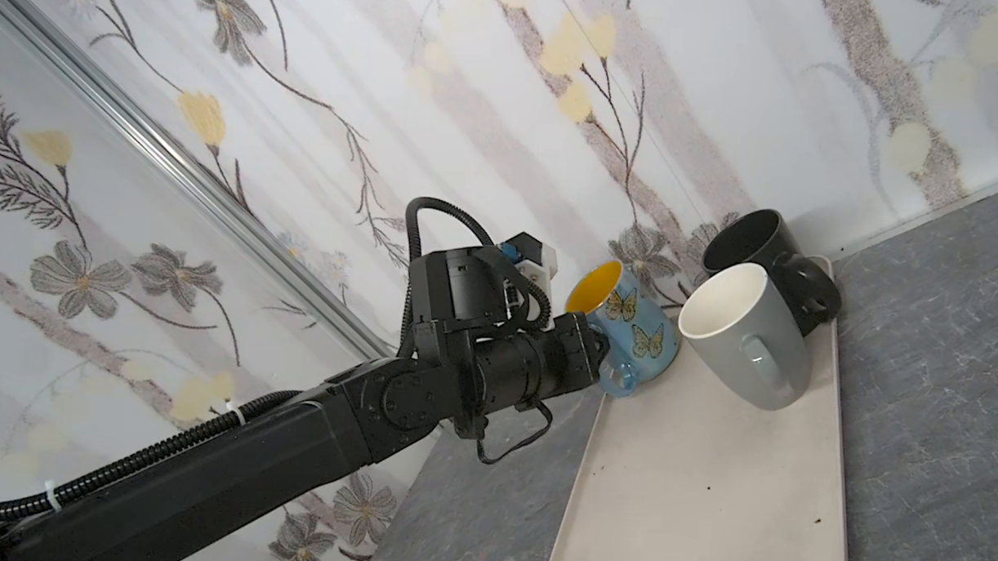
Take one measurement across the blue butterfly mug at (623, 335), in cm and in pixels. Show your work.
Real size ≈ 13.7 cm
Opposite edges: (585, 278), (653, 379)
Size in the image = sqrt((653 - 585)^2 + (379 - 278)^2) = 122 px
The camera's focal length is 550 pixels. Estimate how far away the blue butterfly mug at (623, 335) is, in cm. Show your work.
Distance = focal length * real size / size in the image = 550 * 13.7 / 122 = 61.8 cm
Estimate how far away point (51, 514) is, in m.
0.311
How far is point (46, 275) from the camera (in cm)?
68.9
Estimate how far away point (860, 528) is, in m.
0.360
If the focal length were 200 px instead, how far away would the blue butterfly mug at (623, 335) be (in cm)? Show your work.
Distance = focal length * real size / size in the image = 200 * 13.7 / 122 = 22.5 cm
